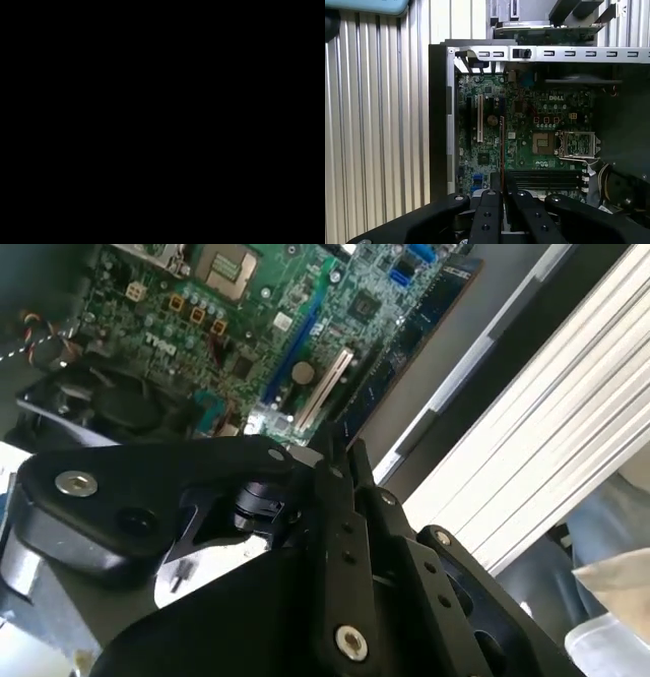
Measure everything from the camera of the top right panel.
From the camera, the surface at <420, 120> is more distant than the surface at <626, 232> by 31 cm.
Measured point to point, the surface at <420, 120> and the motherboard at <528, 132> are 21 cm apart.
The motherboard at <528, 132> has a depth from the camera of 38 cm.
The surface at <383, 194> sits 41 cm from the camera.
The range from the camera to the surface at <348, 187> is 41 cm.
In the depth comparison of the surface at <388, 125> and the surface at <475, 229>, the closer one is the surface at <475, 229>.
